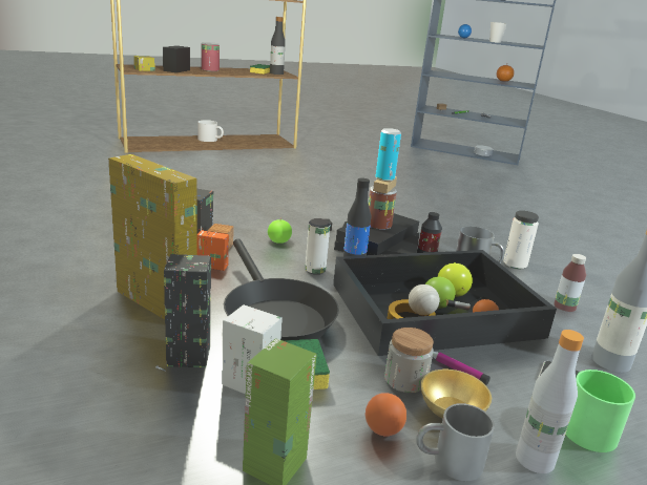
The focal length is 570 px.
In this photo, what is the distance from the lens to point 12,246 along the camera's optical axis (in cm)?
143.2

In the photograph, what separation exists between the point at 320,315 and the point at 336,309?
5.9 centimetres

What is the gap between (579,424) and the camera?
0.935 metres

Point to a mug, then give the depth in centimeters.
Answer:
(597, 415), 91.0 centimeters

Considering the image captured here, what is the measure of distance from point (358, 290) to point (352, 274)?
0.069 m

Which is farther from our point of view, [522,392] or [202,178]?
[202,178]

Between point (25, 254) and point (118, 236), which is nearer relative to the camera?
point (118, 236)

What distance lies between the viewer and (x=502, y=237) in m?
1.771

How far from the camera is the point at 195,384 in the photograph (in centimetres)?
100.2

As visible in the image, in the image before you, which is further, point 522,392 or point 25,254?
point 25,254

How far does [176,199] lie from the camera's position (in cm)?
105.8

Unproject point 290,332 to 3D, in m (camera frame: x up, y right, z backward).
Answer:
(-0.184, -0.068, -1.173)

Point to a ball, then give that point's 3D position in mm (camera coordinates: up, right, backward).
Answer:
(385,414), at (-268, 97, -891)

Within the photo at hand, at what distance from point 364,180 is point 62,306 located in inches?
29.26

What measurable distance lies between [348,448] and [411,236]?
0.855 meters

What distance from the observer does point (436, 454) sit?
2.856 feet

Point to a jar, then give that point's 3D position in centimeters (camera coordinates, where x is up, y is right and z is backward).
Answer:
[409, 359], at (-20.4, 14.9, -99.6)

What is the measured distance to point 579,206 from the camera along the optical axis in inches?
83.99

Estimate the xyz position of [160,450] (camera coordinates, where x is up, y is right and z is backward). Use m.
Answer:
(-0.311, -0.244, -0.855)

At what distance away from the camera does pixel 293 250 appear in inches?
61.13
